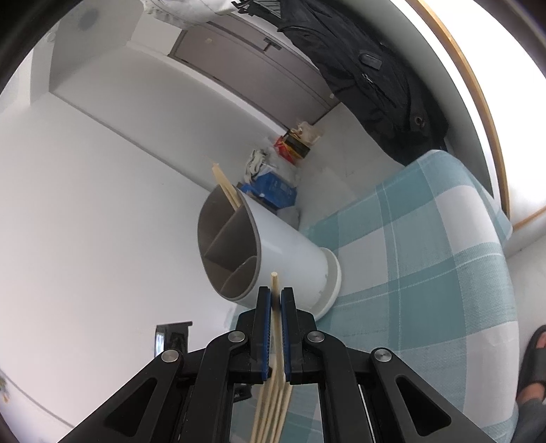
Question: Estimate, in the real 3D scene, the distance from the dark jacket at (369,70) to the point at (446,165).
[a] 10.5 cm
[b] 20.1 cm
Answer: [b] 20.1 cm

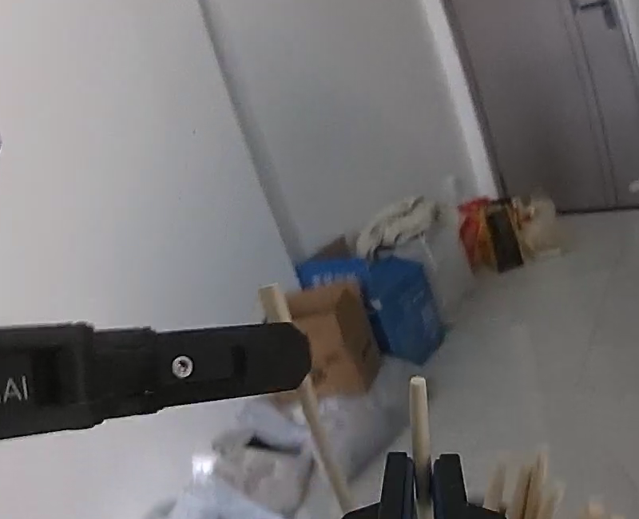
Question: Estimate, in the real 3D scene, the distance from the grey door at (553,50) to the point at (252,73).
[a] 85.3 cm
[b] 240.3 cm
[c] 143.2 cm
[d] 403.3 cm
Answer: [c] 143.2 cm

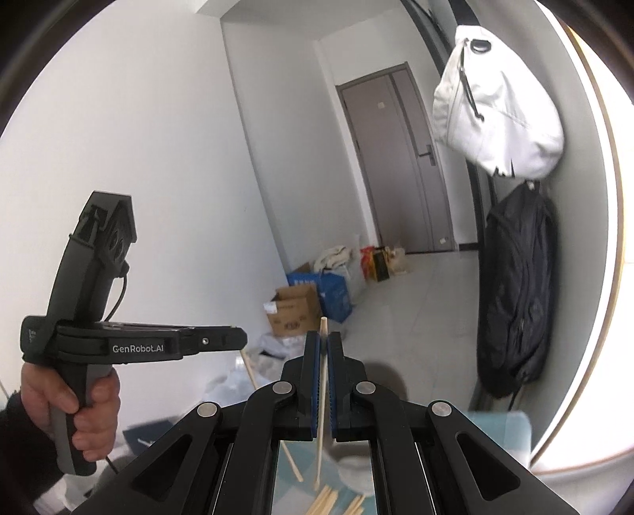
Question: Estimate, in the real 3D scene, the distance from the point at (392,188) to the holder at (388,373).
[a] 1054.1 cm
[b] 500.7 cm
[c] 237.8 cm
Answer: [c] 237.8 cm

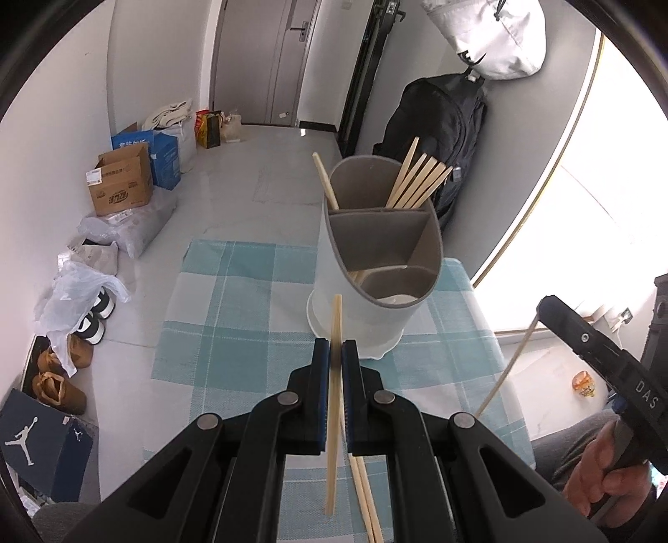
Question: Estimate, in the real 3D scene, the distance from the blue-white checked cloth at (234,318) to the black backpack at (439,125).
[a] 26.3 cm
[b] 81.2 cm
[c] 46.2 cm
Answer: [c] 46.2 cm

